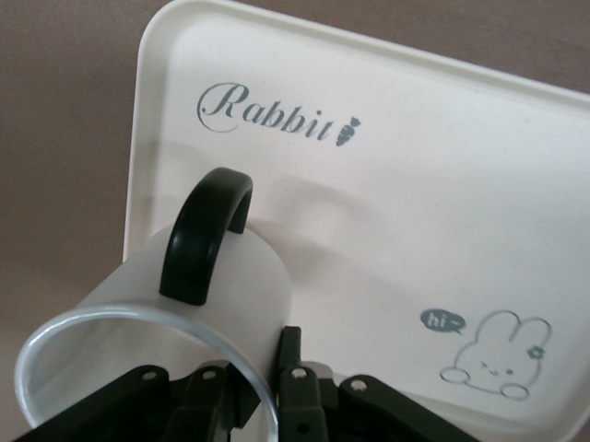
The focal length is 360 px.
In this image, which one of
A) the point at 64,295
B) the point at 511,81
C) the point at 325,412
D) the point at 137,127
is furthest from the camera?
the point at 64,295

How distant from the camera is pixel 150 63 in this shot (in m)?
0.185

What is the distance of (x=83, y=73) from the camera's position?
0.198 m

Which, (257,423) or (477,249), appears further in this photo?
(477,249)

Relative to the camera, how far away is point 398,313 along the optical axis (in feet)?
0.744

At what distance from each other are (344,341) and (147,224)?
0.147 meters

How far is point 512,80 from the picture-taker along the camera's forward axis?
0.175 meters

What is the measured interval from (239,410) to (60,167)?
0.652ft

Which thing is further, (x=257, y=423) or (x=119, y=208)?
(x=119, y=208)

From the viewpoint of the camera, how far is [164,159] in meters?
0.207

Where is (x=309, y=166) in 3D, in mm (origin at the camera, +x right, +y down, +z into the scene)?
(6, -33, 200)

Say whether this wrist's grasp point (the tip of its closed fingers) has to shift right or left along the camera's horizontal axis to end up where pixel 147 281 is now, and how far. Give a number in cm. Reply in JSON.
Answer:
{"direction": "left", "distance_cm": 4.1}

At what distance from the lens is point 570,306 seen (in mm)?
212

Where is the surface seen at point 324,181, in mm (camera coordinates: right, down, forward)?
(15, -24, 202)

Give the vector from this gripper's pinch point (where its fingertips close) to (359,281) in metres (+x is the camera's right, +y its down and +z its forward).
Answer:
(0.048, -0.027, 0.058)

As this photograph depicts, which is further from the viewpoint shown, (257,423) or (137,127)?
(137,127)

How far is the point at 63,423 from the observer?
0.095 m

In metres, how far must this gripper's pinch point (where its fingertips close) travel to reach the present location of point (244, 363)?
0.054

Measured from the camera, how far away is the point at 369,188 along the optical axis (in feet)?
0.658

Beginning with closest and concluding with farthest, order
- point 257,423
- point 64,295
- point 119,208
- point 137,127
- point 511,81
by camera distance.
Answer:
point 257,423
point 511,81
point 137,127
point 119,208
point 64,295

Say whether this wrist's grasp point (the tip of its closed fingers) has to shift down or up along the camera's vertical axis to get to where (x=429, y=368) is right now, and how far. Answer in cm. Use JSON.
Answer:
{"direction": "down", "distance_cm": 3.5}

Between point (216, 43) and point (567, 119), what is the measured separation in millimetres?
182

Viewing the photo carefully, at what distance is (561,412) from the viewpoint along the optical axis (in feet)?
0.778

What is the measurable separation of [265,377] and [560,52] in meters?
0.198

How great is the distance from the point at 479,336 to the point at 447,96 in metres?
0.150

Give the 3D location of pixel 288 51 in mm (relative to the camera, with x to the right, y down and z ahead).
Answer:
(-5, -88, 180)

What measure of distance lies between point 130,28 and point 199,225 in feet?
0.464
